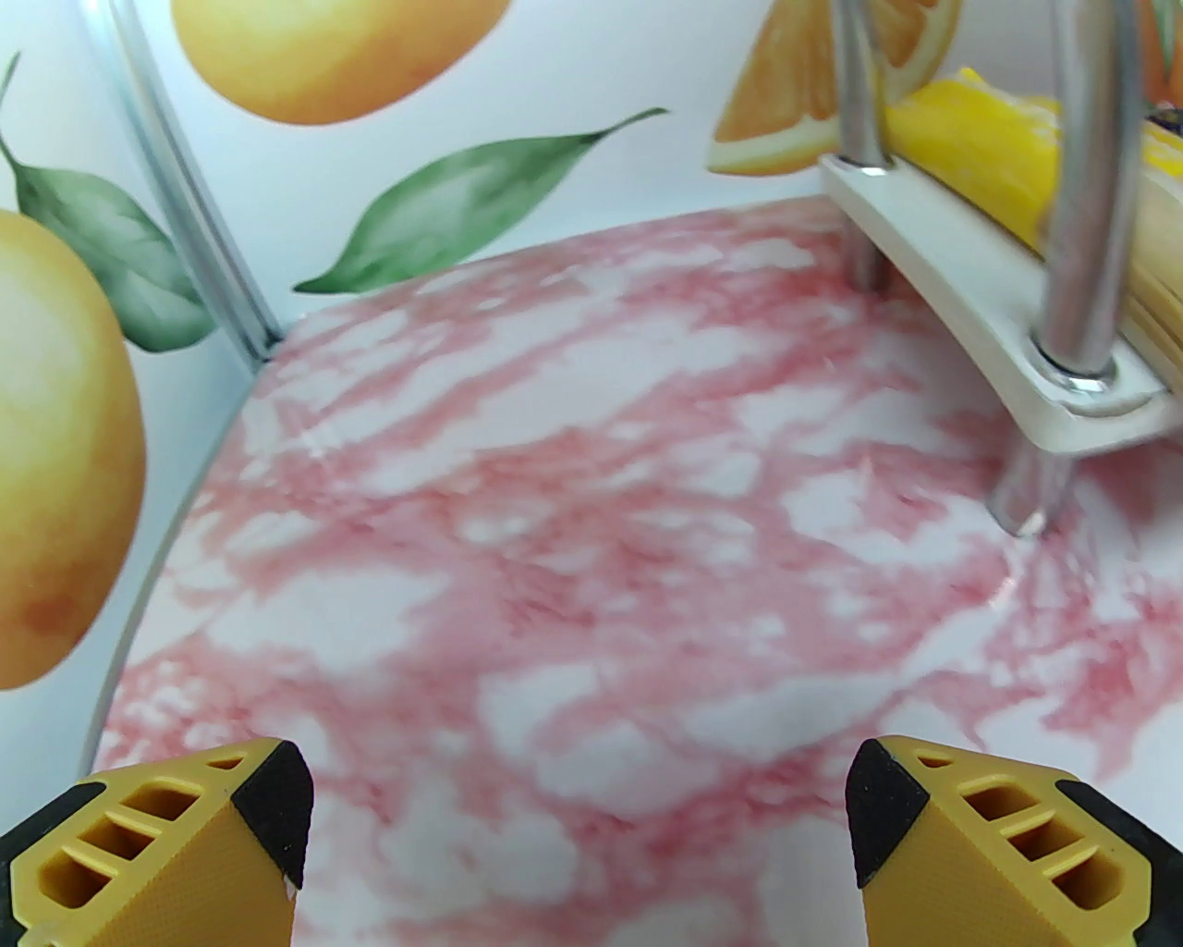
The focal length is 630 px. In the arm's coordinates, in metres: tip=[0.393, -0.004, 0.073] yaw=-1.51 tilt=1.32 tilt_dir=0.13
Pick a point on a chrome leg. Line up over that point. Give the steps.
Chrome leg: at (1029, 495)
Spot straight below the gripper: (619, 850)
Error right in the image ~ 0.139 m
Error up in the image ~ 0.066 m
Image right, in the arm's axes = (cos(yaw), sin(yaw)) = (cos(-1.51), sin(-1.51)) = (0.061, -0.998)
Image up, in the arm's axes = (-sin(yaw), cos(yaw)) = (0.998, 0.061)
Move = error right * image right + error up * image up = 0.139 * (0.061, -0.998) + 0.066 * (0.998, 0.061) = (0.074, -0.135) m
New position = tip + move = (0.393, -0.004) + (0.074, -0.135) = (0.467, -0.139) m
Length of the move = sqrt(0.074**2 + (-0.135)**2) = 0.154 m
Lined up before moving (within 0.02 m)? 0.154 >= 0.02, so no
